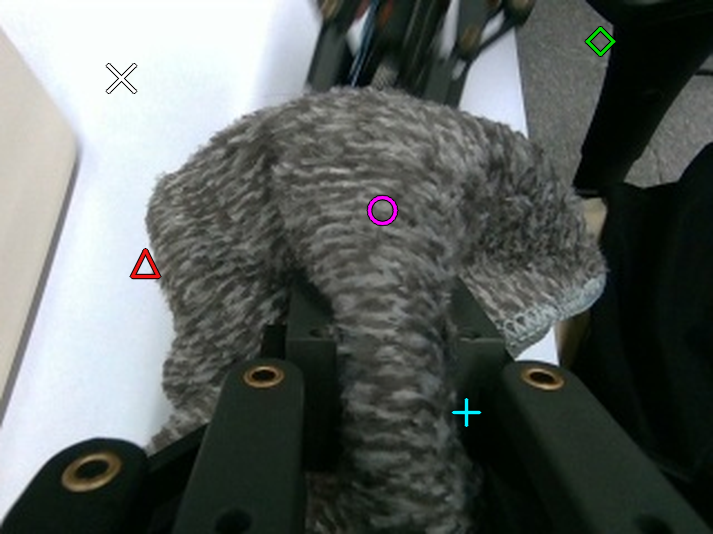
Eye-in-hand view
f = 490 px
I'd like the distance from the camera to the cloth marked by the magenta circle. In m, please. 0.088 m
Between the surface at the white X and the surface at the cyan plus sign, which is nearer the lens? the surface at the cyan plus sign
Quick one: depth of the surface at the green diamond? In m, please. 1.221 m
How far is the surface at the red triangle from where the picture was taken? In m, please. 0.269 m
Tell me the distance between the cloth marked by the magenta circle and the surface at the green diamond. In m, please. 1.393 m
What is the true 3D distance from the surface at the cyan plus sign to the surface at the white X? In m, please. 0.337 m
